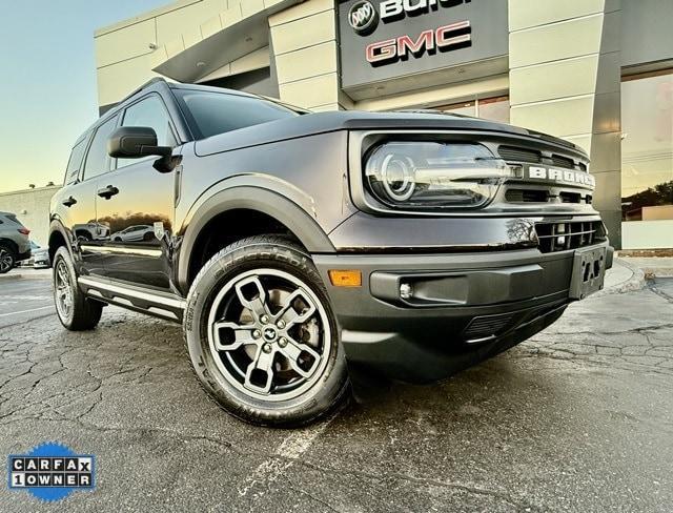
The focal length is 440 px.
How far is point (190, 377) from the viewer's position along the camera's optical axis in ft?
8.91

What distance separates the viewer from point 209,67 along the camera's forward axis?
46.2 feet

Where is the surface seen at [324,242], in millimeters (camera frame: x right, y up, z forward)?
(-47, 55, 1709)

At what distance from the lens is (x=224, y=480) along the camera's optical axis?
1.59m

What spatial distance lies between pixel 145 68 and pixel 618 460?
55.7 feet

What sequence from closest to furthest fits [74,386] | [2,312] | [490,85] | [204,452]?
[204,452] → [74,386] → [2,312] → [490,85]

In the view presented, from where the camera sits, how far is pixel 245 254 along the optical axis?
196cm

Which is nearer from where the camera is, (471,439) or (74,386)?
(471,439)

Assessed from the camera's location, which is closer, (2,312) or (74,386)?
(74,386)

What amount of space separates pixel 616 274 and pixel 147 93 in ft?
20.5

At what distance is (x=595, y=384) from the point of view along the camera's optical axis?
2.42 meters

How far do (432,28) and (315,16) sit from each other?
3075 millimetres

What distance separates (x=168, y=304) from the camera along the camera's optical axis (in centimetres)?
249

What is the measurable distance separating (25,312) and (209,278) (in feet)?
15.9

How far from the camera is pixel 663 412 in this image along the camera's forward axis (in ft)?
6.75

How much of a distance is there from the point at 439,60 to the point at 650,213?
575 cm

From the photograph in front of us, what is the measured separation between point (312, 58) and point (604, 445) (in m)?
11.5

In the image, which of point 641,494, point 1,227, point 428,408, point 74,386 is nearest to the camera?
point 641,494

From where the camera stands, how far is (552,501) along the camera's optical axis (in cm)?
142

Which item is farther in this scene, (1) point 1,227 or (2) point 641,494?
(1) point 1,227

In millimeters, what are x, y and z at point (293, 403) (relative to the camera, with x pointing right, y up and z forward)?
(-181, -623, 1878)

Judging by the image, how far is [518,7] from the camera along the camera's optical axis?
376 inches

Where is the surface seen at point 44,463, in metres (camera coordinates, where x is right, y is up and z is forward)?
(-1.17, -0.83, 1.77)
